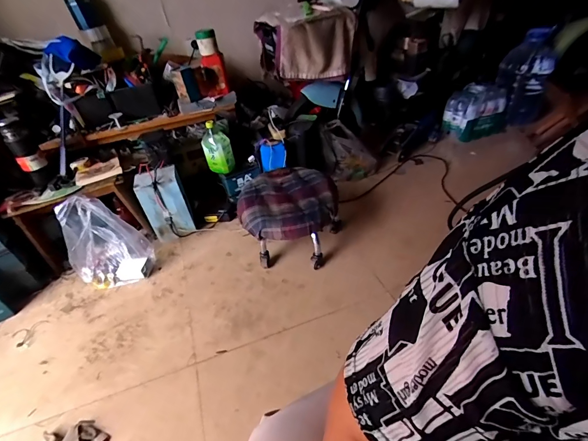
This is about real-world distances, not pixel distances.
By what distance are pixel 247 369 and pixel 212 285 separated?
35.8 cm

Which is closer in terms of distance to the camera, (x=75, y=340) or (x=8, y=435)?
(x=8, y=435)

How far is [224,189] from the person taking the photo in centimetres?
138.2

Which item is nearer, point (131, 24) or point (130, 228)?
point (130, 228)

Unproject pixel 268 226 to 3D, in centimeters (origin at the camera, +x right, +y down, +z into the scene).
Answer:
(-7.9, 1.8, 101.5)

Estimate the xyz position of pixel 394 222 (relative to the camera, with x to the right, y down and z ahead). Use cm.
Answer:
(40.8, 0.7, 132.4)

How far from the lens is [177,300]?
1.09m

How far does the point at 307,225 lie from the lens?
3.308ft

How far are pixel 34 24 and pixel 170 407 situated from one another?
1.66 m

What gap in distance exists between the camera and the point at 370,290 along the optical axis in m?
1.04

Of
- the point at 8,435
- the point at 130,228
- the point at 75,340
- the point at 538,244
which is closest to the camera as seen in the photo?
the point at 538,244

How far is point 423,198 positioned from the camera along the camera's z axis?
1.42m

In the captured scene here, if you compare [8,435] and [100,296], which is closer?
[8,435]

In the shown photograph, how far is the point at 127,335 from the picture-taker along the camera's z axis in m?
1.00

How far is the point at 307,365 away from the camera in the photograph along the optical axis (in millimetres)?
870

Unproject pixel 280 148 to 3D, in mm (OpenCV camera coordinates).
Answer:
(-56, -286, 1293)

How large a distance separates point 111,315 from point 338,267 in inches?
30.17

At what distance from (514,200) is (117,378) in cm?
104.5

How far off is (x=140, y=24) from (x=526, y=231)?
1839 millimetres

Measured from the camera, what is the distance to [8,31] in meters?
1.38

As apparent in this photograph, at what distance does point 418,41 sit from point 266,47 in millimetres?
744

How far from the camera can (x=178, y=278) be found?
46.04 inches

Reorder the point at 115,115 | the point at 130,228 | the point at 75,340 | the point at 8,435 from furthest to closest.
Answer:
the point at 115,115, the point at 130,228, the point at 75,340, the point at 8,435
